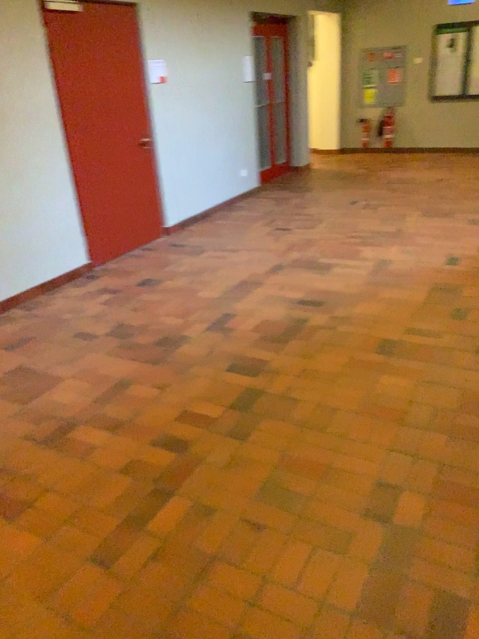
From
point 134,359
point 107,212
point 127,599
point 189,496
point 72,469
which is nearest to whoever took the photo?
point 127,599

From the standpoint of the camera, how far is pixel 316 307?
12.2 ft

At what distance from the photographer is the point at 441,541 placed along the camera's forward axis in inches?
73.3

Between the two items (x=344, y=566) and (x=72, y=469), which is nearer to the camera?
(x=344, y=566)

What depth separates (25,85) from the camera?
4.00 meters

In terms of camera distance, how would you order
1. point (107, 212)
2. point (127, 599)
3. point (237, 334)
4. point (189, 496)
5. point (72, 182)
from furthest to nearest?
point (107, 212) → point (72, 182) → point (237, 334) → point (189, 496) → point (127, 599)

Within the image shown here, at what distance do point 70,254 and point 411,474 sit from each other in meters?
3.51

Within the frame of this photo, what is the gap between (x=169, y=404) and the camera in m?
2.76

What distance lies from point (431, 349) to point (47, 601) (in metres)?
2.32

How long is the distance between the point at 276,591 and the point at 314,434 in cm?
84

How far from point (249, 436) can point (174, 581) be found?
80 centimetres

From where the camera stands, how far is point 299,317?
3.60m

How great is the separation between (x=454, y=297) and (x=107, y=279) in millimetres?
2756

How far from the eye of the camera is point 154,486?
220 centimetres

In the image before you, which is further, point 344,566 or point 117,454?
point 117,454

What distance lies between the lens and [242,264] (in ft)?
15.2

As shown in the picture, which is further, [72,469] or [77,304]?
[77,304]

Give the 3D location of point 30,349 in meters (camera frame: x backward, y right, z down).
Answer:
(-3.45, -1.36, 0.24)

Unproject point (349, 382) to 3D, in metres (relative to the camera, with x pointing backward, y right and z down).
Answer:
(-2.84, 0.59, 0.37)

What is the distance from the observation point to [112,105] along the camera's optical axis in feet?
15.8

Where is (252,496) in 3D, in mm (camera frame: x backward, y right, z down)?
(-2115, 54, 734)

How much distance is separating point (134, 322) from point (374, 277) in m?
1.89

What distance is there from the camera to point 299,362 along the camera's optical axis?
3.06m
